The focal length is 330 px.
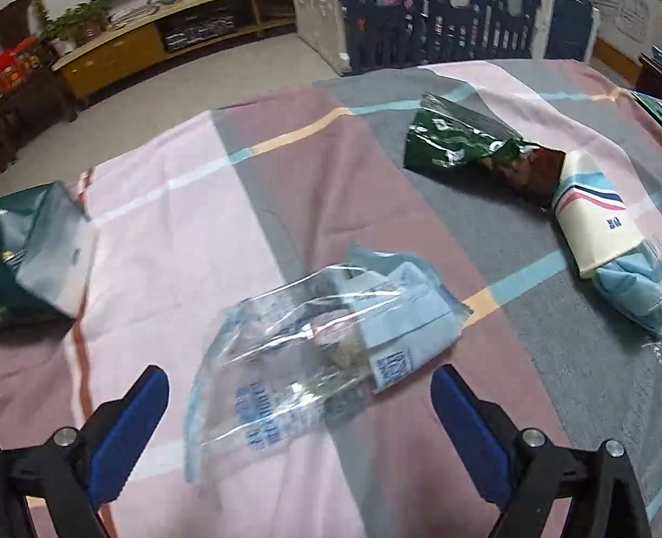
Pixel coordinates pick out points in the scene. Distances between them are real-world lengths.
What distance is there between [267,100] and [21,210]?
10.31 inches

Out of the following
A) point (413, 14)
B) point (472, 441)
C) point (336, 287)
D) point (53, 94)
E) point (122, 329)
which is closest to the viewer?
point (472, 441)

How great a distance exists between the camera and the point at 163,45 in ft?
4.687

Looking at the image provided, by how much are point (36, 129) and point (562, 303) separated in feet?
9.050

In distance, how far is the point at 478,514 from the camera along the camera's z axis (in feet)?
0.393

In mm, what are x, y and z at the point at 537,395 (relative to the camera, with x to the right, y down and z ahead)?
(119, 70, 151)

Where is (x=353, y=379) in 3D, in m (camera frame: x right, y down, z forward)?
(0.012, 0.055, 0.160)

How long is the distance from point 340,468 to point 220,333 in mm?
96

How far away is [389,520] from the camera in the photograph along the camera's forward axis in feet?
0.403

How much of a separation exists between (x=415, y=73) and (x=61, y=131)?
209.4 centimetres

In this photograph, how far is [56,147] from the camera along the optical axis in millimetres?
1295

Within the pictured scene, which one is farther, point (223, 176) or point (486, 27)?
point (486, 27)

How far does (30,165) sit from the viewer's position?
1.248 meters

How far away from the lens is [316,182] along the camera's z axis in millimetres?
242

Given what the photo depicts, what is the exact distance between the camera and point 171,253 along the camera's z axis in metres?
0.212

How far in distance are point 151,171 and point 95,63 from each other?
189.0 centimetres

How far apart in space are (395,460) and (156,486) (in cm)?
12.6

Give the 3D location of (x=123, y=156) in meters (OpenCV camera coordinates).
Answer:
(-0.213, -0.120, 0.282)

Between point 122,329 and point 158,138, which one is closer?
point 122,329

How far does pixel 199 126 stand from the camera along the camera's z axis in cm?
29.9

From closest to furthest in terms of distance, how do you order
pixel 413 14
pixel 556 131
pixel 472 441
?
pixel 472 441 < pixel 556 131 < pixel 413 14

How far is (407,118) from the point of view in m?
0.284
